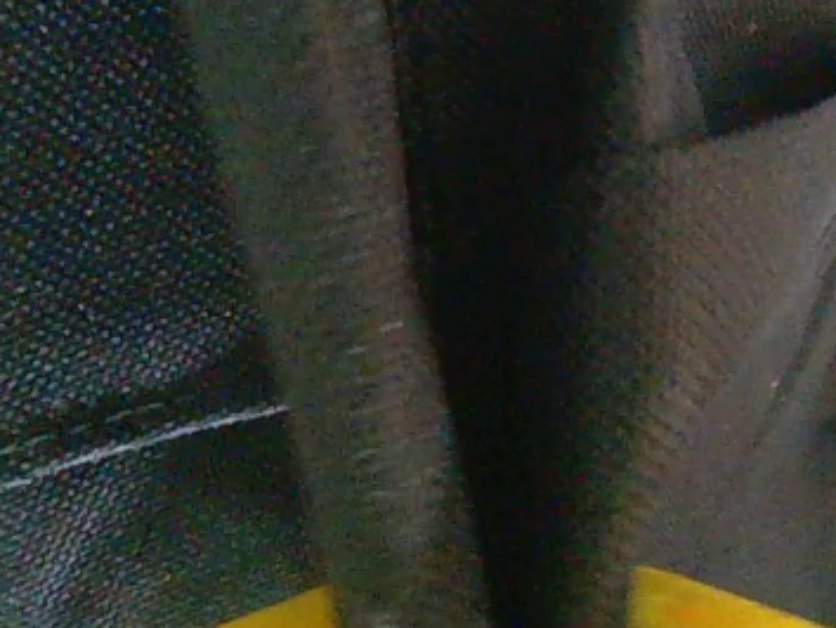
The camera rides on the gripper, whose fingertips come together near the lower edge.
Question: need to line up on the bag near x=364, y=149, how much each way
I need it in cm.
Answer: 1.2 left, 4.9 up

